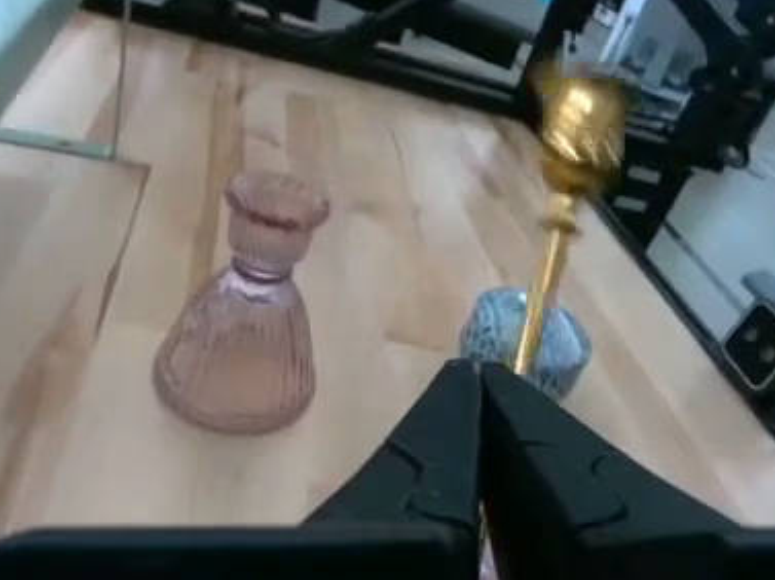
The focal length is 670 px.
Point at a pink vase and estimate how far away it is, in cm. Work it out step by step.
Position in the image: (241, 311)
Opposite edges: (216, 430), (300, 178)
Size in pixels = √((300 - 216)² + (430 - 178)²) = 266 px
True size ≈ 10.5 cm
Distance = focal length · true size / size in pixels = 670 · 10.5 / 266 = 26.4 cm
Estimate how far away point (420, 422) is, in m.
0.08
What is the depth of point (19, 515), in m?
0.20
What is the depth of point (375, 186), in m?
0.49
